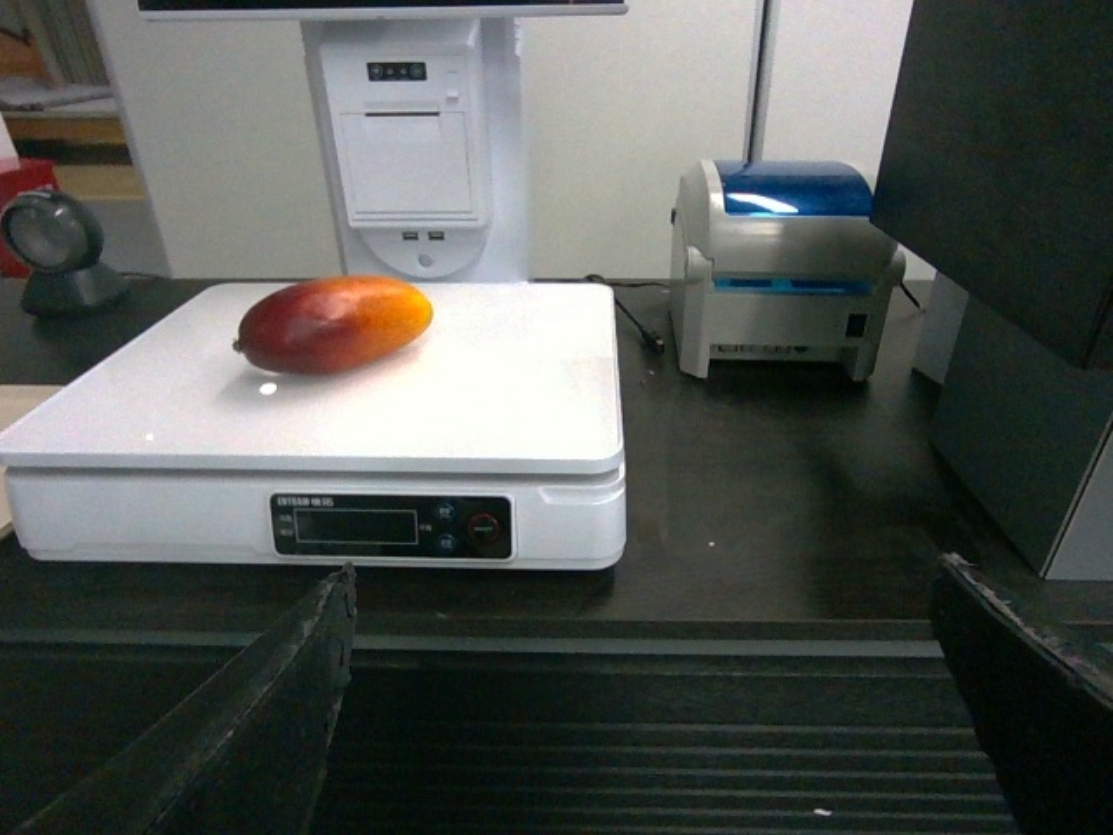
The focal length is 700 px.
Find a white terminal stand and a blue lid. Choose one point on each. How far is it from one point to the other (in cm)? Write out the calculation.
White terminal stand: pixel (414, 96), depth ≈ 57.1 cm
Blue lid: pixel (828, 195), depth ≈ 58.1 cm
Gap in the image plane ≈ 35.0 cm
Depth gap = 58.1 - 57.1 = 1.0 cm
Distance = sqrt(gap in the image plane^2 + depth gap^2) = sqrt(35.0^2 + 1.0^2) = 35.0 cm
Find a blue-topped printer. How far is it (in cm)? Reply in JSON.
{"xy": [786, 273], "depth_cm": 58.8}
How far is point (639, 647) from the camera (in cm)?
39.7
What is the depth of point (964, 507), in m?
0.476
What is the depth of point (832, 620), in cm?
38.9
